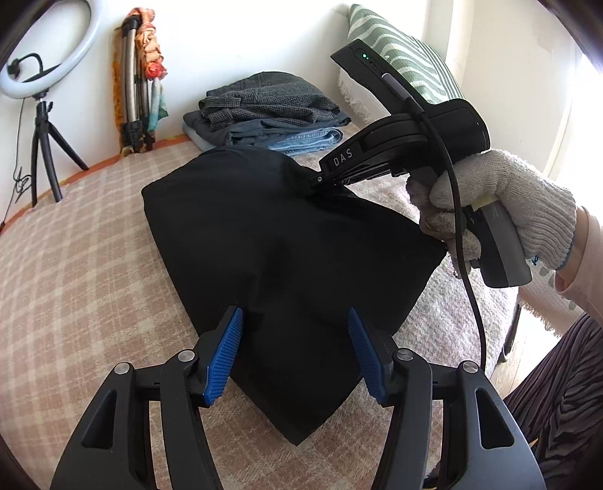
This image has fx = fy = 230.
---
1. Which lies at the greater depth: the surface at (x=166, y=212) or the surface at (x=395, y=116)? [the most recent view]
surface at (x=166, y=212)
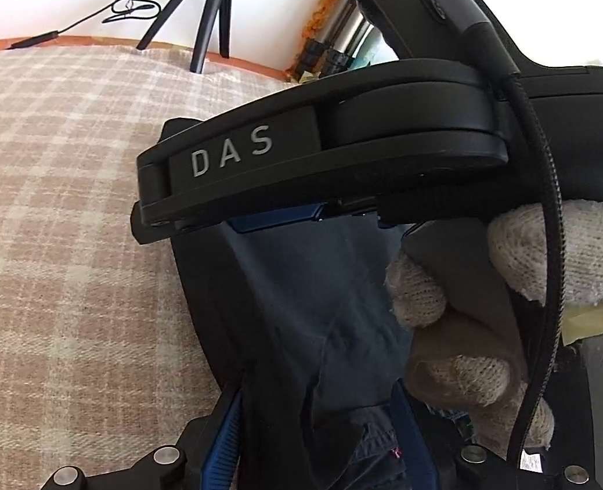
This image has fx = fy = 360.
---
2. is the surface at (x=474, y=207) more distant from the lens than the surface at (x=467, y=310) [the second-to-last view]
no
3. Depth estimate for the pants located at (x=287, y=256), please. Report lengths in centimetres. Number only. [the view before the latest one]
15.8
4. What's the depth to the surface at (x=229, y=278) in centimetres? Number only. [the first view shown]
14.3
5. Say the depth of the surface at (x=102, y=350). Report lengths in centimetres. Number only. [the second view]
12.6
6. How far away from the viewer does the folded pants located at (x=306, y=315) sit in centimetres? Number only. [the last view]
17.3
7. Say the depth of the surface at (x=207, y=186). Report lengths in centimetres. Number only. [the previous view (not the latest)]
20.0
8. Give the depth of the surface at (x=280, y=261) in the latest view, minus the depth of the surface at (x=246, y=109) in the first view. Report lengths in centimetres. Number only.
-10.2
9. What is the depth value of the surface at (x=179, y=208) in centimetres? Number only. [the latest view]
7.8
